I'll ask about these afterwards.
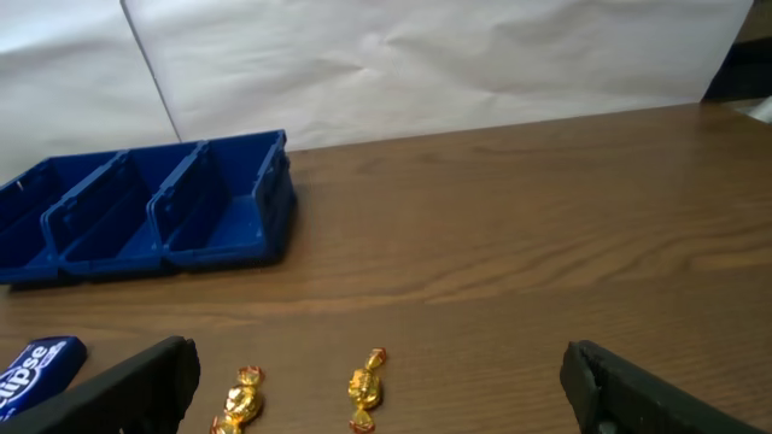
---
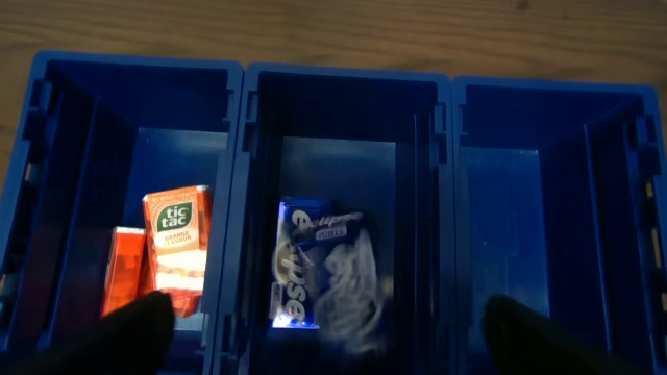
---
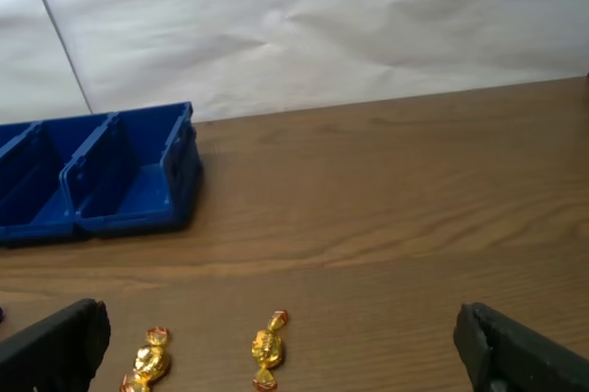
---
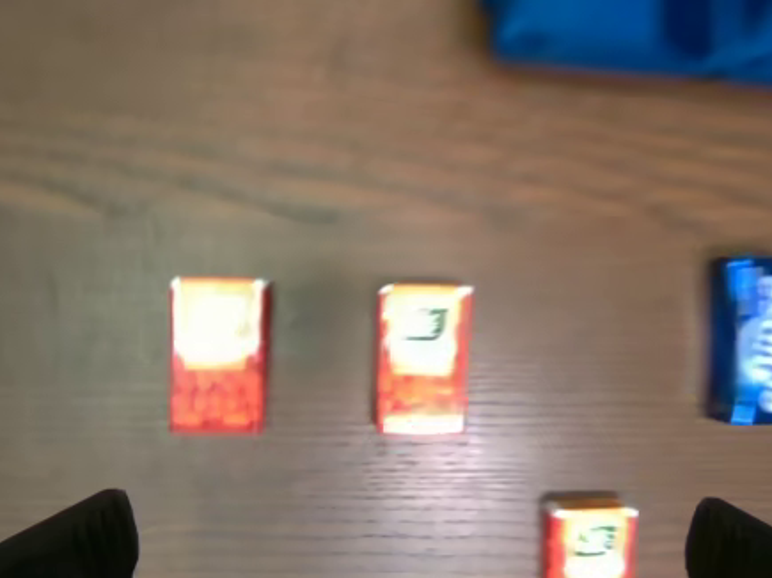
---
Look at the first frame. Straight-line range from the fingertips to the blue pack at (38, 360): 12.6in.
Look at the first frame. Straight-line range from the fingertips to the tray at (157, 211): 12.9in.
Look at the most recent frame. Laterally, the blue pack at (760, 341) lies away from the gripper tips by 6.0in to the right.
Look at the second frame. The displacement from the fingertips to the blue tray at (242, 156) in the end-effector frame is 1.7in to the left, 0.6in up and 2.7in forward.
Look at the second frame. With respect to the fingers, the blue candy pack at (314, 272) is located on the left.
